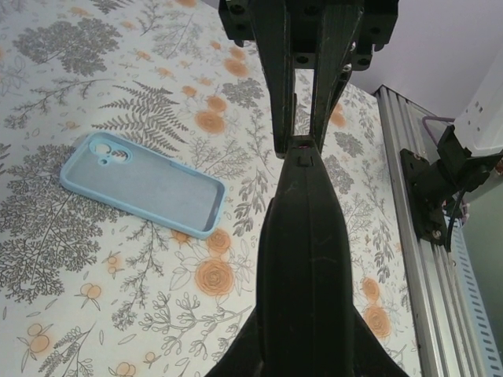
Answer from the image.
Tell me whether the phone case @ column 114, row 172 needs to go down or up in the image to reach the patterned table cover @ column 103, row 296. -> down
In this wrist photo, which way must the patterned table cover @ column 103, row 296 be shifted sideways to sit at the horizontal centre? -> right
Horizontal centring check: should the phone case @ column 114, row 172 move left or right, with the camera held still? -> right
